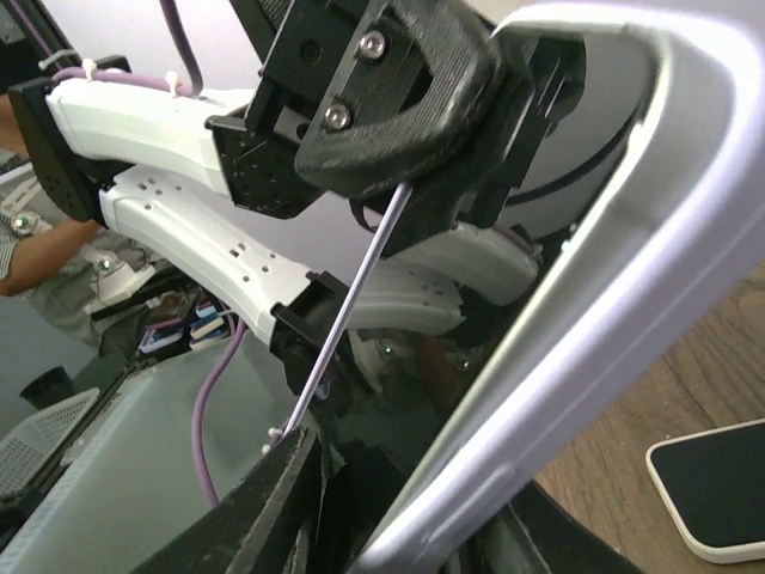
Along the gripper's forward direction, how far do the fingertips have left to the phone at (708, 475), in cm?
approx. 13.5 centimetres
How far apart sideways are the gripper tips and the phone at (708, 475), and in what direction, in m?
0.194 metres right
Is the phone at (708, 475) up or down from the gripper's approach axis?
down
